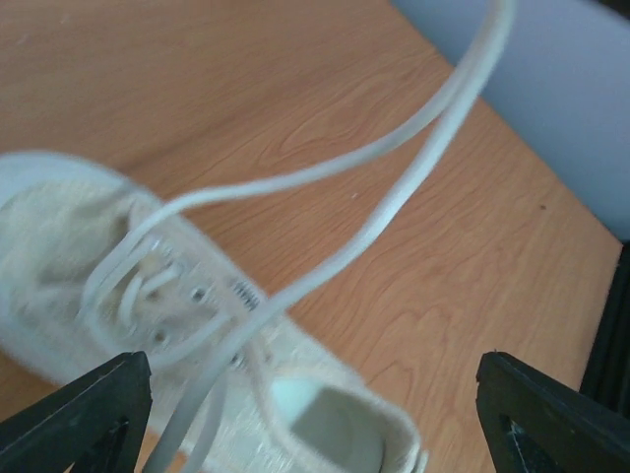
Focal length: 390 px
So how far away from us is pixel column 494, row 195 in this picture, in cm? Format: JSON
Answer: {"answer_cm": 39.5}
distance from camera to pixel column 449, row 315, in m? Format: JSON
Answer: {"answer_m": 0.304}
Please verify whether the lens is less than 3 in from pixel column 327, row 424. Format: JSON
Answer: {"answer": false}
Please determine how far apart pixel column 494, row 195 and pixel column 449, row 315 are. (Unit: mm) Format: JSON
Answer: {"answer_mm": 161}
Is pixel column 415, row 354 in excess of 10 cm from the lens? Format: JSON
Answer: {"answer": true}
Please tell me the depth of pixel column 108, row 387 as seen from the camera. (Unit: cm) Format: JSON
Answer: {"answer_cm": 7.7}
